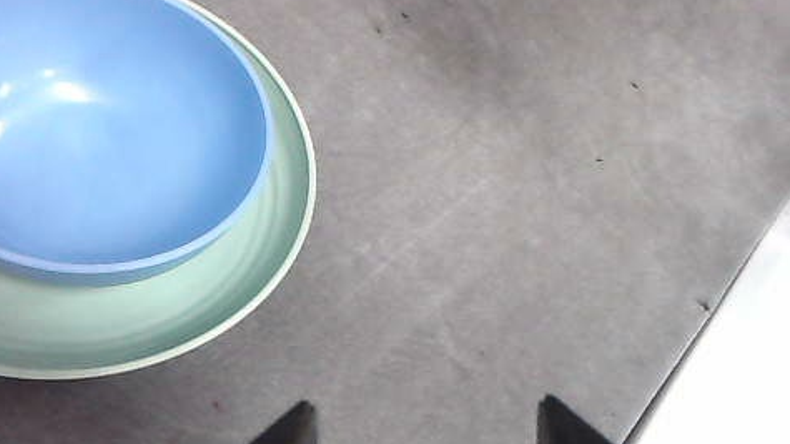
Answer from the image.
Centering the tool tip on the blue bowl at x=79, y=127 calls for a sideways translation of 15 cm left.
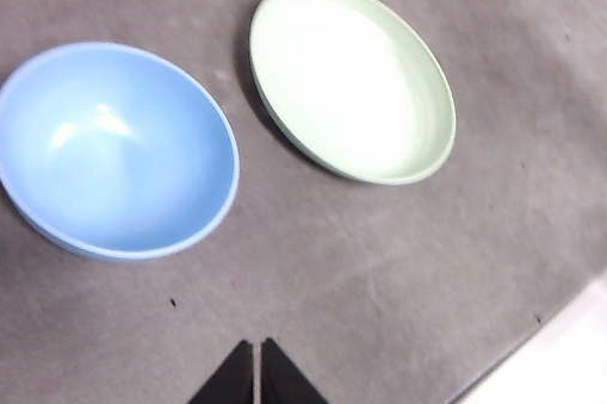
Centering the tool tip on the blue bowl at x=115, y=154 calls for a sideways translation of 9 cm left.
